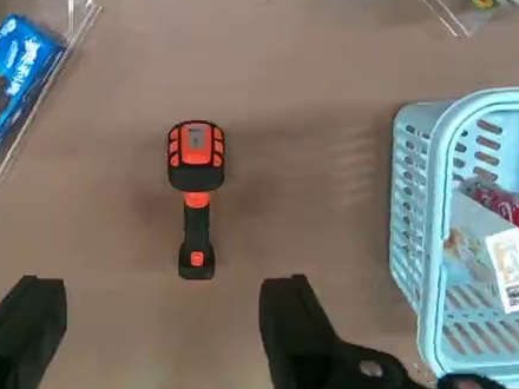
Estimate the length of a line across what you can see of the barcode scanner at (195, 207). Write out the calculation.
Actual size ≈ 20.1 cm
Opposite edges: (195, 120), (195, 278)
Apparent size = 278 − 120 = 158 px
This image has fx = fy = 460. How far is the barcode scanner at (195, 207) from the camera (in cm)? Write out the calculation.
Depth = focal length × actual size ÷ apparent size = 460 × 20.1 ÷ 158 = 58.5 cm
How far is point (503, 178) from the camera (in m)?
0.62
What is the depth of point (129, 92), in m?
0.60
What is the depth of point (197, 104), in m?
0.60
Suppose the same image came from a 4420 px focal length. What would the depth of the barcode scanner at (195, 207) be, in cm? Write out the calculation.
Depth = focal length × actual size ÷ apparent size = 4420 × 20.1 ÷ 158 = 562.3 cm
